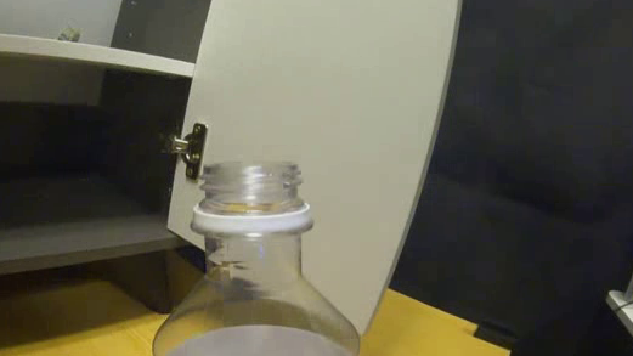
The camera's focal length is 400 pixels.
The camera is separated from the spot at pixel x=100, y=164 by 19 inches.
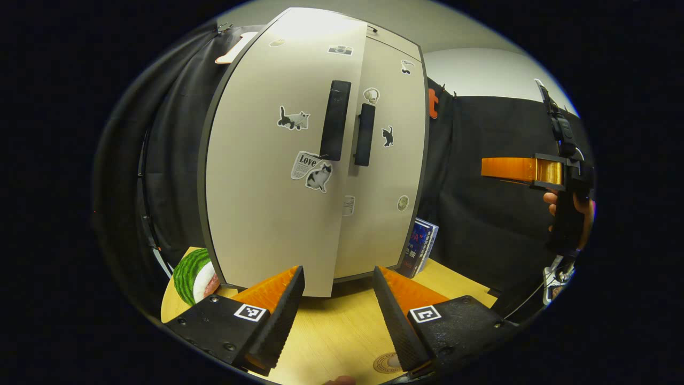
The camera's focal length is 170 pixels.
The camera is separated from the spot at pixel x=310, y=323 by 12 inches.
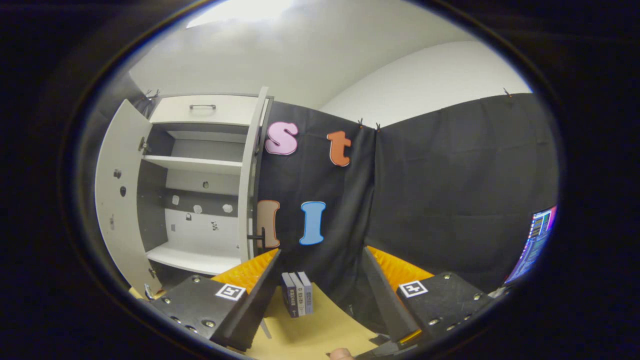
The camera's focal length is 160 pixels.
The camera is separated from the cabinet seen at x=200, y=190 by 26 inches.
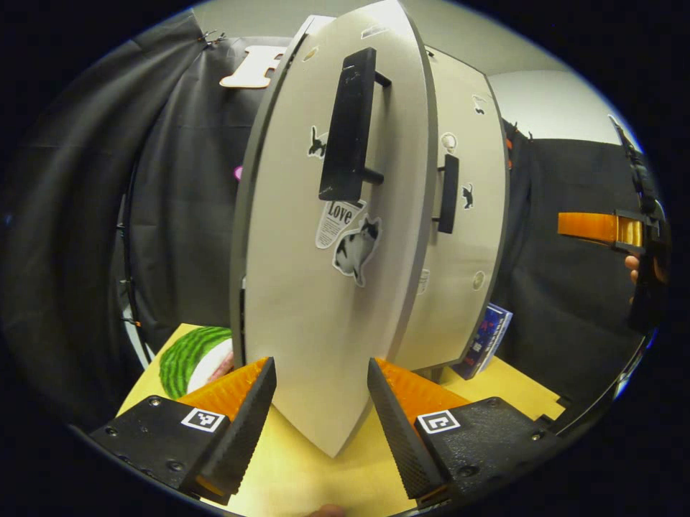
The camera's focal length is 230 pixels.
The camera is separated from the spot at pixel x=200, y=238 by 22 inches.
